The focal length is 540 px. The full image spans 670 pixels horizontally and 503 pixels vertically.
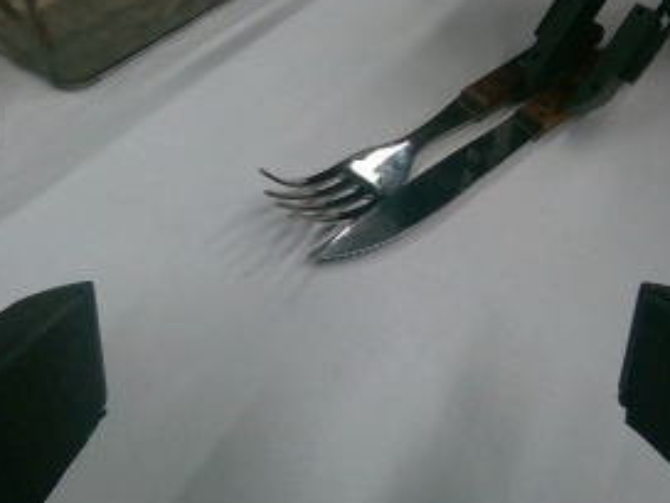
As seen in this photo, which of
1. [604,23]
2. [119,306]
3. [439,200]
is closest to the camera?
[119,306]

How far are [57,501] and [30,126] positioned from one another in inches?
5.21

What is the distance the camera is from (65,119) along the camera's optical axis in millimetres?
191

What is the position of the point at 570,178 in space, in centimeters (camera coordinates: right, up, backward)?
(8.6, 2.7, -20.1)

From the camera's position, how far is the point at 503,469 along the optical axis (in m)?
0.130

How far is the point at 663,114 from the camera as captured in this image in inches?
9.20

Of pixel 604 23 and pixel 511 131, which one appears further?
pixel 604 23

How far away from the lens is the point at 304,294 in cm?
15.5

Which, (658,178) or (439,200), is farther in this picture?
(658,178)

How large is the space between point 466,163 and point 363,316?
75mm

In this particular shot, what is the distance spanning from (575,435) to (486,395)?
24mm

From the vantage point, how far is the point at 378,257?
167mm

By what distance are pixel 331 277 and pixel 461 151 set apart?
2.88 inches

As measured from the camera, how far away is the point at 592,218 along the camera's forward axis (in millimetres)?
189

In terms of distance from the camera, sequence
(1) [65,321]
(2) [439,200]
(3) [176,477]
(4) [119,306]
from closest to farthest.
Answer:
(1) [65,321]
(3) [176,477]
(4) [119,306]
(2) [439,200]

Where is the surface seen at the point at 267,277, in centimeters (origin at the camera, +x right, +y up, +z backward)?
(-2.0, -0.8, -15.8)

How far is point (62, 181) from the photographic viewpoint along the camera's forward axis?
0.172m

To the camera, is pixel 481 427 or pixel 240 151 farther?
pixel 240 151

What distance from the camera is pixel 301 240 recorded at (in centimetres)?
16.8

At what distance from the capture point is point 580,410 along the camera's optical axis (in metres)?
0.142

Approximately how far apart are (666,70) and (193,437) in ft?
0.867

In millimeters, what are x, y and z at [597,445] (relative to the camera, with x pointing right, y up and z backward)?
(66, -49, -136)

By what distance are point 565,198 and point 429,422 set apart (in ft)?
0.339
